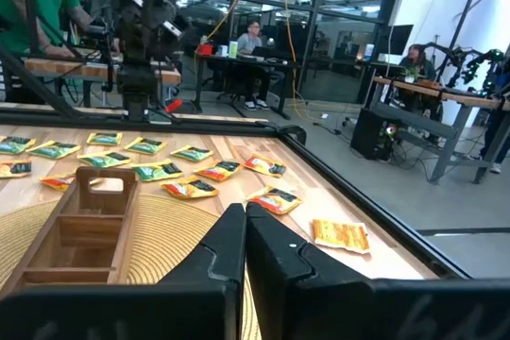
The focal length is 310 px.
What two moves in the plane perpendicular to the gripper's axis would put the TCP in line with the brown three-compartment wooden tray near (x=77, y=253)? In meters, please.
0.159 meters to the left, 0.136 meters down
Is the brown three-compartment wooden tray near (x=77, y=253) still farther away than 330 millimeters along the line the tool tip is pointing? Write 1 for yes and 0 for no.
0
